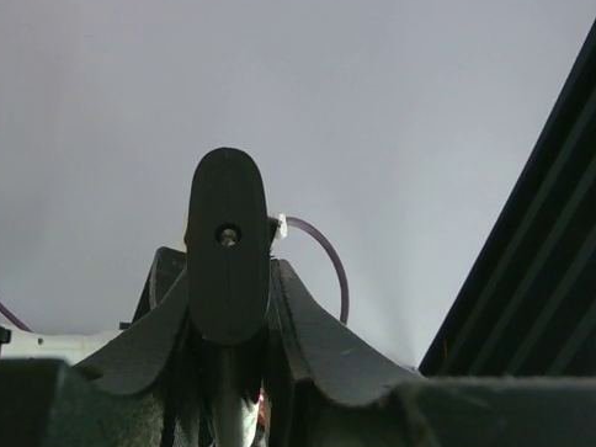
how far away is the point at (459, 137) from the point at (150, 129)
[cm] A rough figure will do. Just the number. Answer: 49
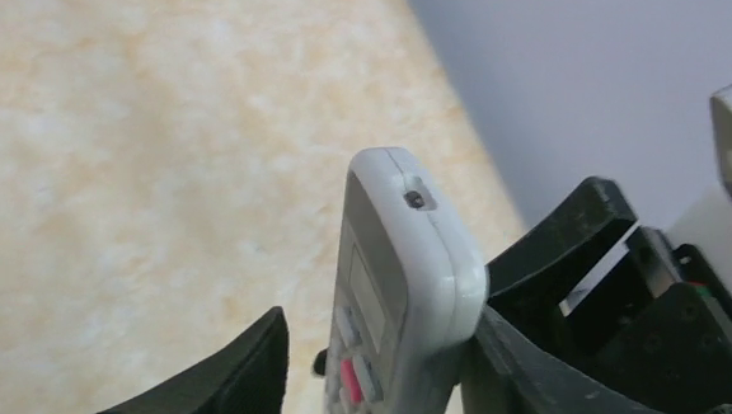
how far away is the point at (722, 319) from the point at (592, 274)
[cm] A rough figure will do. Just the number. Answer: 8
